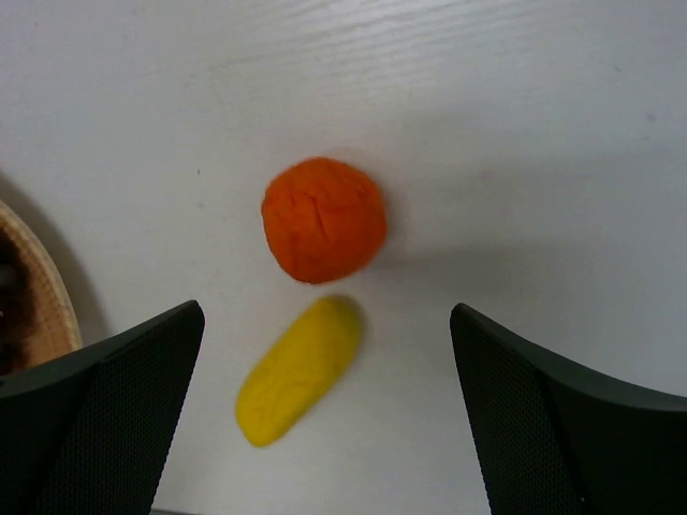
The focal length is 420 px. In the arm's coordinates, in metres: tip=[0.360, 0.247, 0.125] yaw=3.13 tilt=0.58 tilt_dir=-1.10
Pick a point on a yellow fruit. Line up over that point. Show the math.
Yellow fruit: pixel (316, 349)
Going straight down, the gripper lands at: (370, 249)
Error right in the picture: about -0.034 m
Error up in the picture: about -0.071 m
Picture right, in the arm's axes = (cos(yaw), sin(yaw)) = (cos(3.13), sin(3.13)) = (-1.000, 0.012)
Picture up, in the arm's axes = (-sin(yaw), cos(yaw)) = (-0.012, -1.000)
Move = error right * picture right + error up * picture up = -0.034 * (-1.000, 0.012) + (-0.071) * (-0.012, -1.000) = (0.035, 0.071) m
Goal = tip + move = (0.360, 0.247) + (0.035, 0.071) = (0.395, 0.318) m
Length of the move = sqrt(0.035^2 + 0.071^2) = 0.079 m
Lined up before moving (within 0.02 m)? 0.079 >= 0.02, so no
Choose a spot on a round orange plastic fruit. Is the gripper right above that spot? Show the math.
Round orange plastic fruit: pixel (323, 208)
Going straight down, the gripper lands at: (370, 249)
Error right in the picture: about -0.019 m
Error up in the picture: about 0.024 m
Picture right, in the arm's axes = (cos(yaw), sin(yaw)) = (cos(3.13), sin(3.13)) = (-1.000, 0.012)
Picture up, in the arm's axes = (-sin(yaw), cos(yaw)) = (-0.012, -1.000)
Move = error right * picture right + error up * picture up = -0.019 * (-1.000, 0.012) + 0.024 * (-0.012, -1.000) = (0.019, -0.024) m
Goal = tip + move = (0.360, 0.247) + (0.019, -0.024) = (0.379, 0.223) m
Length of the move = sqrt(0.019^2 + (-0.024)^2) = 0.031 m
Lined up (within 0.02 m)? 0.031 >= 0.02, so no
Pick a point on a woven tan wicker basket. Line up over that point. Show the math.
Woven tan wicker basket: pixel (54, 338)
Going straight down, the gripper lands at: (370, 249)
Error right in the picture: about -0.262 m
Error up in the picture: about -0.111 m
Picture right, in the arm's axes = (cos(yaw), sin(yaw)) = (cos(3.13), sin(3.13)) = (-1.000, 0.012)
Picture up, in the arm's axes = (-sin(yaw), cos(yaw)) = (-0.012, -1.000)
Move = error right * picture right + error up * picture up = -0.262 * (-1.000, 0.012) + (-0.111) * (-0.012, -1.000) = (0.263, 0.108) m
Goal = tip + move = (0.360, 0.247) + (0.263, 0.108) = (0.623, 0.355) m
Length of the move = sqrt(0.263^2 + 0.108^2) = 0.284 m
Lined up before moving (within 0.02 m)? 0.284 >= 0.02, so no
